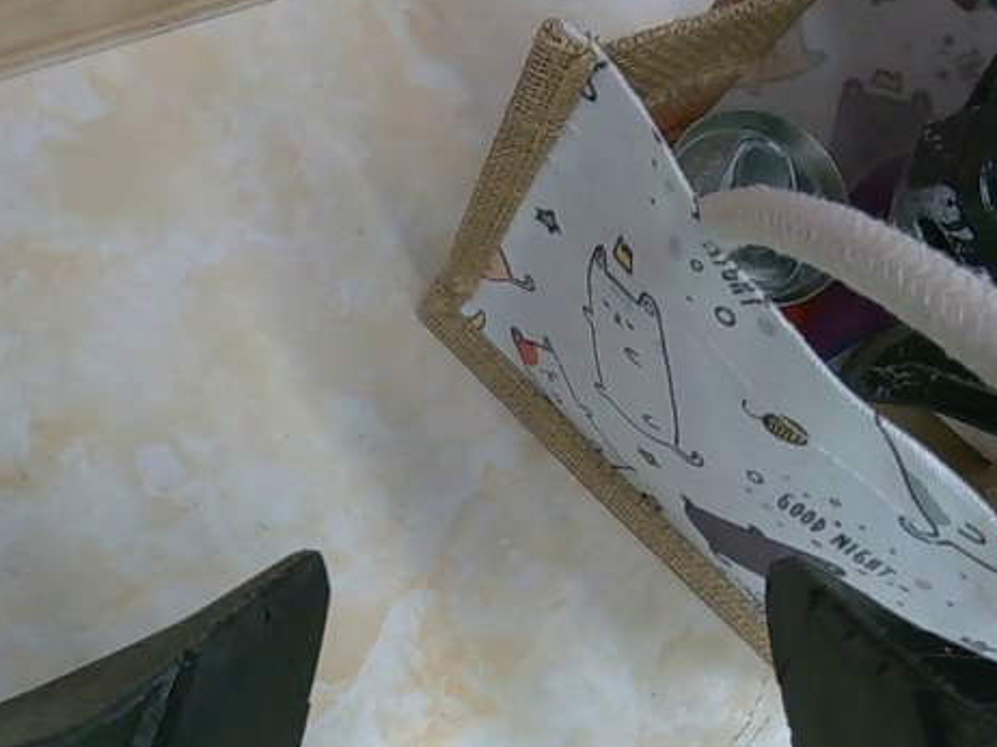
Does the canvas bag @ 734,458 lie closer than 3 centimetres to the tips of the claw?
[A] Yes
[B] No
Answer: [B]
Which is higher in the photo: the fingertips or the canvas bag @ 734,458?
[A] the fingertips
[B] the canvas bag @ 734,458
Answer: [B]
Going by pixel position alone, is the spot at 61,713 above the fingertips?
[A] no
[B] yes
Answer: [A]
